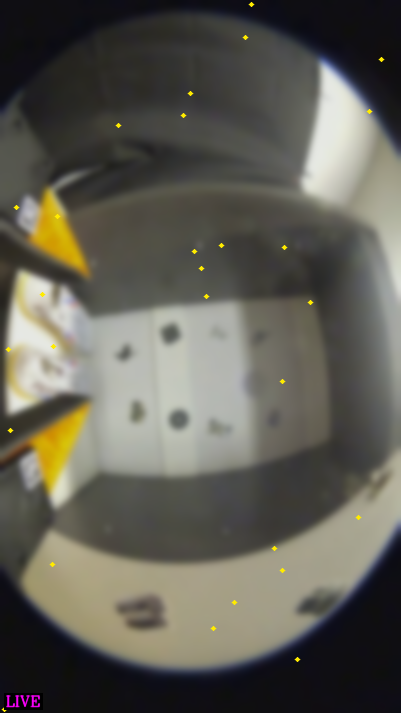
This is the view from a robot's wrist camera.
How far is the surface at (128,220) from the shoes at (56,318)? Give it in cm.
15.6
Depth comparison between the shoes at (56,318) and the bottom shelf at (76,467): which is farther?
bottom shelf
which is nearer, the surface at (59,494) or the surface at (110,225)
surface at (110,225)
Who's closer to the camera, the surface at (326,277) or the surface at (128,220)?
surface at (128,220)
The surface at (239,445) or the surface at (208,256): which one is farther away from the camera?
surface at (239,445)
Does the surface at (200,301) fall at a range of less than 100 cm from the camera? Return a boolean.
True
